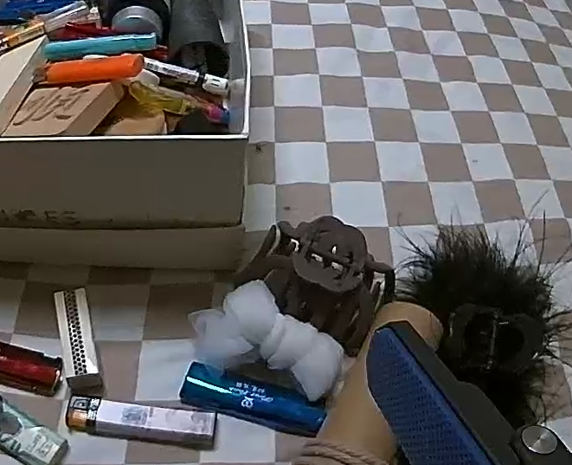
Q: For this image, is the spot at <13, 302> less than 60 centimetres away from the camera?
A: Yep
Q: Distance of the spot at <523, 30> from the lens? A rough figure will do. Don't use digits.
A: Fifty-three centimetres
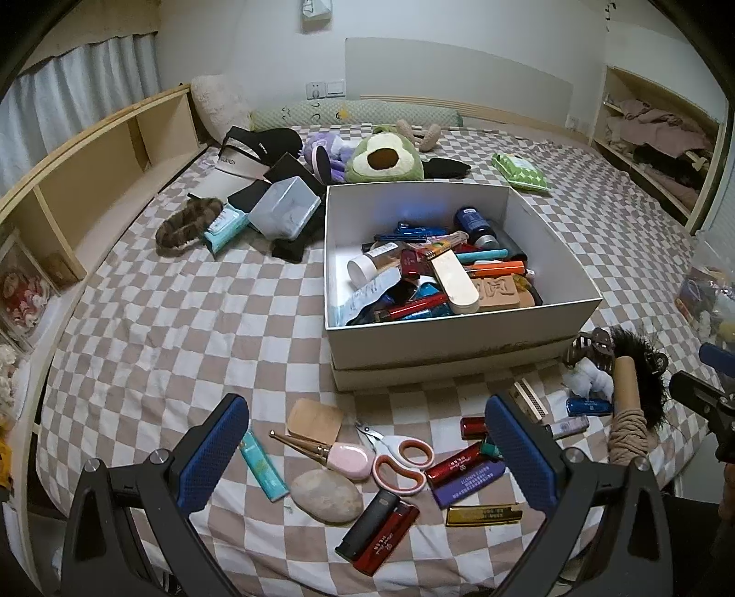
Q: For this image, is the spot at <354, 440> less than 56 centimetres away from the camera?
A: Yep
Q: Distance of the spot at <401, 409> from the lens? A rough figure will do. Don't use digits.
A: Thirty centimetres
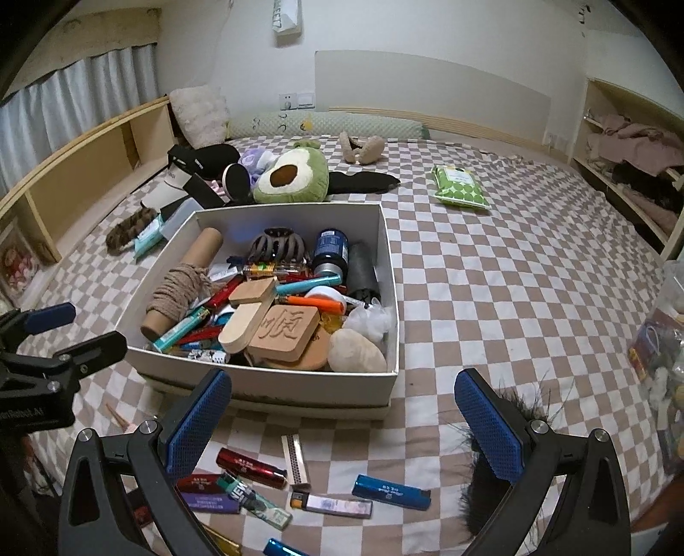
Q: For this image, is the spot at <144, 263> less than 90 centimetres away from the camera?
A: Yep
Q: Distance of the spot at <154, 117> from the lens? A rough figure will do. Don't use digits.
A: Seventy centimetres
